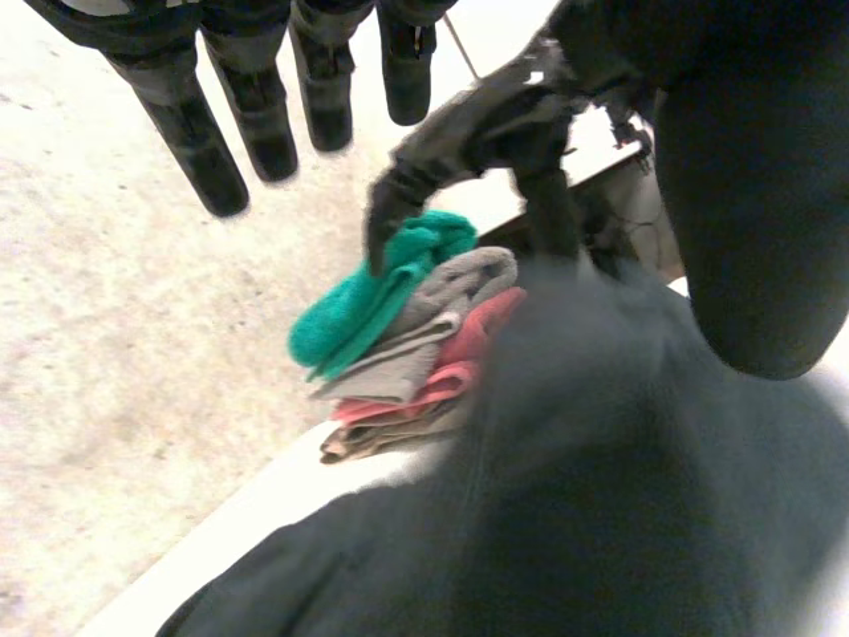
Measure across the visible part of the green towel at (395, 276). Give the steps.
Real size ≈ 23.4 cm
Edges: (301, 364), (461, 217)
Size in the image = √((461 - 301)² + (364 - 217)²) = 217 px
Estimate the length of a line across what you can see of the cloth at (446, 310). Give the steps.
Real size ≈ 21.8 cm
Edges: (360, 398), (506, 250)
Size in the image = √((506 - 360)² + (398 - 250)²) = 208 px
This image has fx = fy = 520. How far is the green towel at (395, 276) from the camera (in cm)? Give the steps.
Distance = focal length × real size / size in the image = 520 × 23.4 / 217 = 56.1 cm
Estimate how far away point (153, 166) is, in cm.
81.8
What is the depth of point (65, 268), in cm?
65.2
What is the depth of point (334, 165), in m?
1.247
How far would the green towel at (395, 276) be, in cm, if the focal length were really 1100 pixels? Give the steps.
Distance = focal length × real size / size in the image = 1100 × 23.4 / 217 = 118.6 cm
